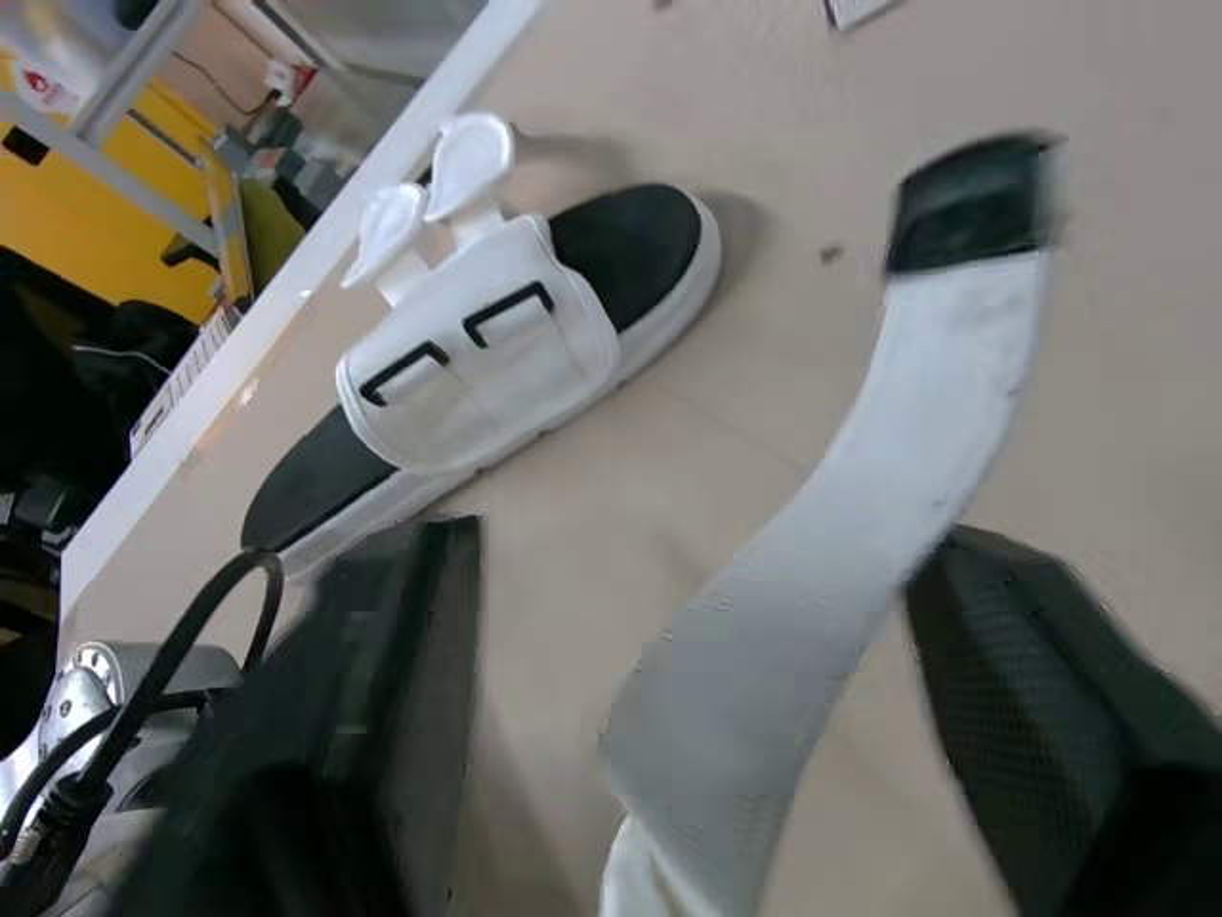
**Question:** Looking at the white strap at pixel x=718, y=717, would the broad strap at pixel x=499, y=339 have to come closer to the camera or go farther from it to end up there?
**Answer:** Closer

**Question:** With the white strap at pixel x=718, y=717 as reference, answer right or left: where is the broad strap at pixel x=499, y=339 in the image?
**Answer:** Left

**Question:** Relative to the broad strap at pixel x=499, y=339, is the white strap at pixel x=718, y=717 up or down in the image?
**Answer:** Down

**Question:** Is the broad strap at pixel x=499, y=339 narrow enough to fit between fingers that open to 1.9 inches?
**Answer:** No

